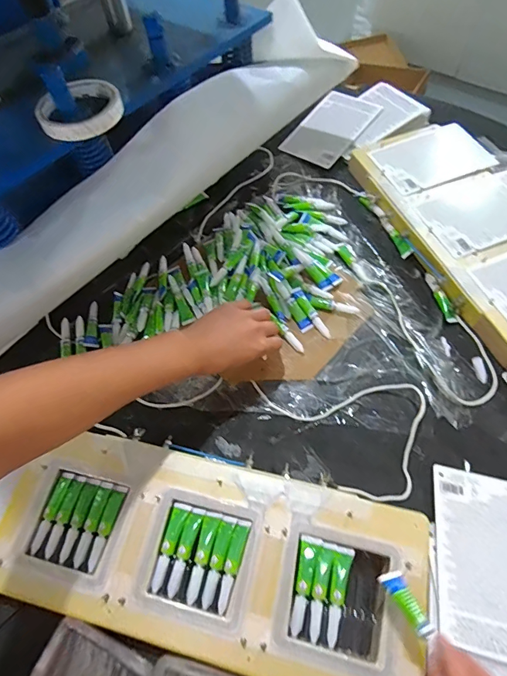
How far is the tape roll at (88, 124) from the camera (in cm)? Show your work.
Endpoints: (34, 110), (124, 110)
Actual span ≈ 9.9 cm
Span in the image = 124 - 34 = 90 px
Focal length ≈ 410 px
Distance = focal length * actual span / span in the image = 410 * 9.9 / 90 = 45.1 cm
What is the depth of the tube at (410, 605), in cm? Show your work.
Endpoints: (386, 573), (431, 636)
Actual span ≈ 6.3 cm
Span in the image = sqrt((431 - 386)^2 + (636 - 573)^2) = 77 px
Distance = focal length * actual span / span in the image = 410 * 6.3 / 77 = 33.5 cm
